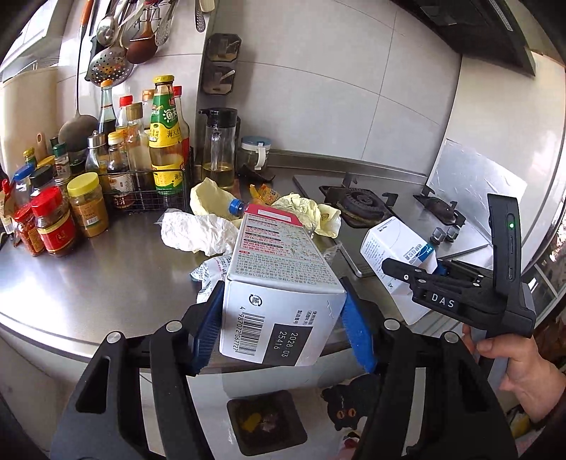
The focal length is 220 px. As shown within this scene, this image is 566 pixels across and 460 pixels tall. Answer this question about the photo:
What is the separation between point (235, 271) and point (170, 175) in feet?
1.141

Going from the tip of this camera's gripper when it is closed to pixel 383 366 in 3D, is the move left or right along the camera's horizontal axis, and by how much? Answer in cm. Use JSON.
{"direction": "right", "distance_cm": 3.5}

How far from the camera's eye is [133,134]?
306 millimetres

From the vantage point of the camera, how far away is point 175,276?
0.287 meters

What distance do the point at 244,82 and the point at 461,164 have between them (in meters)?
0.952

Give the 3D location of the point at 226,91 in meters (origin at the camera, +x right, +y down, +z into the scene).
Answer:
(-0.145, -0.348, 0.464)

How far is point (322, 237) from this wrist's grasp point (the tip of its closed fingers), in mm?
308

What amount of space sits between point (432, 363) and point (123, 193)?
19.14 inches

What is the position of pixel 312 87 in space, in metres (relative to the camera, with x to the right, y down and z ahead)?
(0.093, -0.441, 0.579)

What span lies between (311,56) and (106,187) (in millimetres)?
653

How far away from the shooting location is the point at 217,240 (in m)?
0.305

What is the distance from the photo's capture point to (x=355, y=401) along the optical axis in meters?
0.761

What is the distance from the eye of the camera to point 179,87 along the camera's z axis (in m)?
0.344

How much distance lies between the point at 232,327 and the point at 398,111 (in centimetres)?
91.8

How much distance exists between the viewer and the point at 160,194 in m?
0.384

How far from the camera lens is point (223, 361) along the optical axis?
20.5 cm

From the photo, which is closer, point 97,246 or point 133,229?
point 97,246

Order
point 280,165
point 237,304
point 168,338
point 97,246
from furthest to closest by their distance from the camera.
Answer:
point 280,165, point 97,246, point 237,304, point 168,338

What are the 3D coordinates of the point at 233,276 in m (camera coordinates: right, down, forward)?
(-0.022, 0.022, 0.093)

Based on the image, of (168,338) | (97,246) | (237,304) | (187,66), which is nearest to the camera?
(168,338)

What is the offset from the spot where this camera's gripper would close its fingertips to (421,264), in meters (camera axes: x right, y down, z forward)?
(0.153, 0.005, 0.072)

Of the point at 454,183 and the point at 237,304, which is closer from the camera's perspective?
the point at 237,304

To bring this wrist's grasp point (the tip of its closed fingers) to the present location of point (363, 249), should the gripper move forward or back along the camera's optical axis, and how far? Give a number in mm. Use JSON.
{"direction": "forward", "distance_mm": 114}

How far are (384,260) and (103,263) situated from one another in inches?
16.08

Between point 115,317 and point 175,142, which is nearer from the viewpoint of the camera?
point 115,317

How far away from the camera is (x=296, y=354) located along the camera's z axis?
10.7 centimetres

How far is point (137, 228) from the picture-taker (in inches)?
13.75
